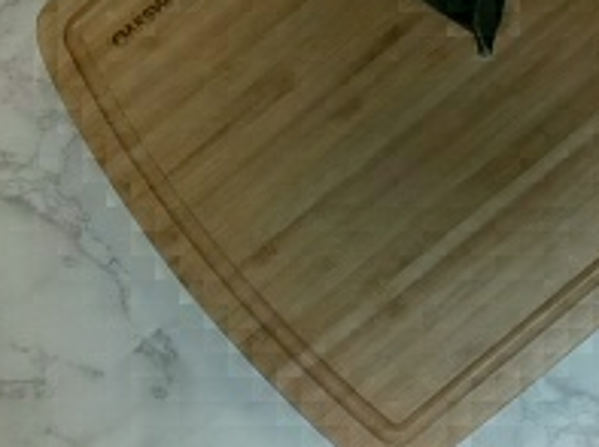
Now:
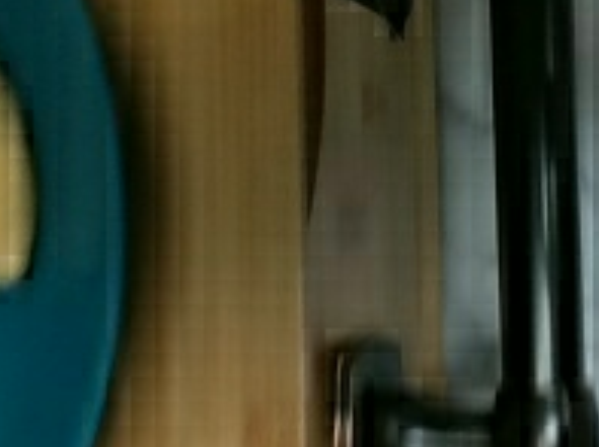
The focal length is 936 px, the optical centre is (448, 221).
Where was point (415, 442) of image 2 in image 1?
out of view
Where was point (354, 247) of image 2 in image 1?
out of view
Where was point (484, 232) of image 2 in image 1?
out of view
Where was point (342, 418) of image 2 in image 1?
out of view
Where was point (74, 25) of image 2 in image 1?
out of view
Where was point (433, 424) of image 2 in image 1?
out of view
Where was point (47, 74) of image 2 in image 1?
out of view
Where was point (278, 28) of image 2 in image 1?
out of view
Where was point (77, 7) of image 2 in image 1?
out of view
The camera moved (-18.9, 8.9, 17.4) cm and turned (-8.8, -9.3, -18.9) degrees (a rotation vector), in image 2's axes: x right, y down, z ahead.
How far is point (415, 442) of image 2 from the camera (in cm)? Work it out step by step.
Same point in image 1: out of view, so can't triangulate
Estimated depth ~ 22.9 cm
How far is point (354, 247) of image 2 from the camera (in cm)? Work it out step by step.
Same point in image 1: out of view, so can't triangulate
Estimated depth ~ 24.6 cm
